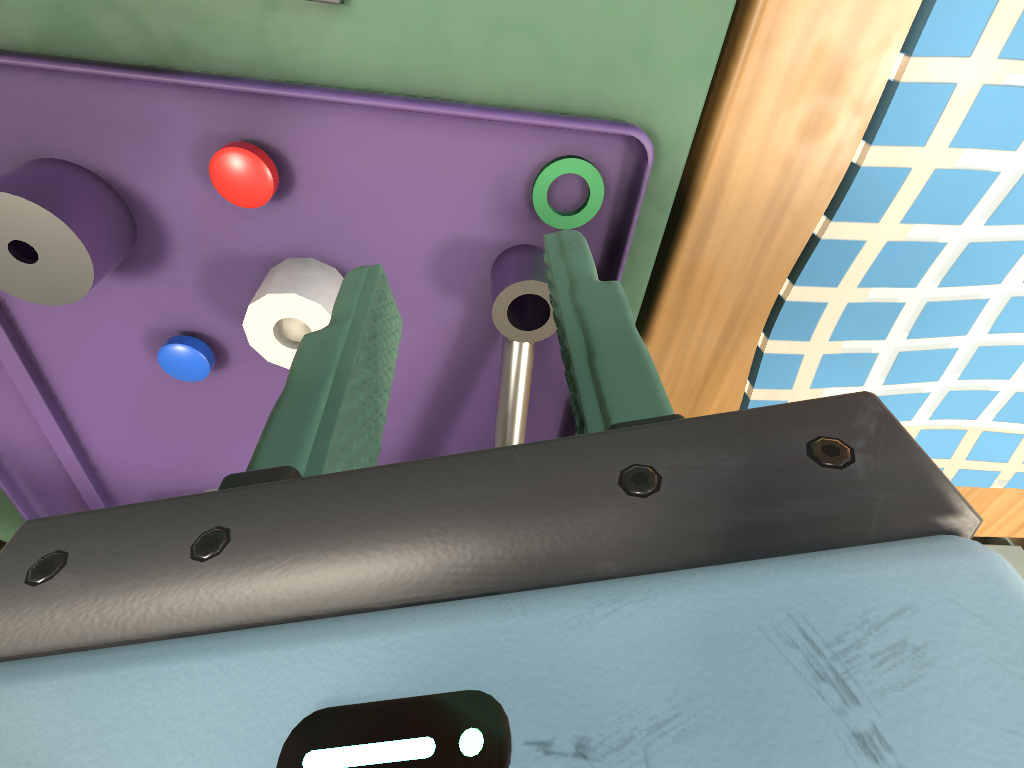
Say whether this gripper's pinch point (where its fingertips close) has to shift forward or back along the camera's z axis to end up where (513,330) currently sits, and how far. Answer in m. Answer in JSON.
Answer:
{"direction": "forward", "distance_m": 0.093}

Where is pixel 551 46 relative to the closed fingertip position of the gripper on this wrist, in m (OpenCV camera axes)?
(0.027, -0.099, 0.057)

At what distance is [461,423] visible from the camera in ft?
1.065

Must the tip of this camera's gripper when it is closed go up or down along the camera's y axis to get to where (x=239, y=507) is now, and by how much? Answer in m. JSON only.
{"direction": "down", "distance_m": 0.044}

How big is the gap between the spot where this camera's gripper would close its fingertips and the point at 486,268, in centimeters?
11.4

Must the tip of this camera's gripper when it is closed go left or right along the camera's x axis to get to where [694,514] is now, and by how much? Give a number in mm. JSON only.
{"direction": "right", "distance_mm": 31}

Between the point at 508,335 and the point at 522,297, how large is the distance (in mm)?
30

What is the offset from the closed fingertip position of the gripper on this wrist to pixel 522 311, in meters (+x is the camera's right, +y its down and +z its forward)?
(0.017, -0.006, 0.106)

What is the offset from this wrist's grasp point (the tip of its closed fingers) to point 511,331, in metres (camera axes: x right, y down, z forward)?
(0.011, 0.005, 0.094)

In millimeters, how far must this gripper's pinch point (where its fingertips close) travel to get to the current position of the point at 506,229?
107

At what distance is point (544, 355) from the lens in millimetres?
295

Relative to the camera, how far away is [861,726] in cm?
4.0

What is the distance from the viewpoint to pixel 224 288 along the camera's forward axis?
0.259m

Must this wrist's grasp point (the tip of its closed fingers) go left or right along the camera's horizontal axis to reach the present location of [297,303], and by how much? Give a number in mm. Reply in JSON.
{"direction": "left", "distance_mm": 79}

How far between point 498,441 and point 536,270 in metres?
0.091

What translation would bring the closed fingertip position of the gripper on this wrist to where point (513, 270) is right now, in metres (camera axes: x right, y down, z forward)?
(0.012, -0.021, 0.087)

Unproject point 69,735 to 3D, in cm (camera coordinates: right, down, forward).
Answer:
(-4.0, 3.2, 4.9)

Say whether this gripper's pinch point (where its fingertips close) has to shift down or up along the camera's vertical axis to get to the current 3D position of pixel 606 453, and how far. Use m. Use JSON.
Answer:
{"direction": "down", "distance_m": 0.037}

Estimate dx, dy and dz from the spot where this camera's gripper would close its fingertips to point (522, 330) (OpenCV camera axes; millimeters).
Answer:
(16, 4, 93)

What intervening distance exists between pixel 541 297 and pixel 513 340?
0.090ft
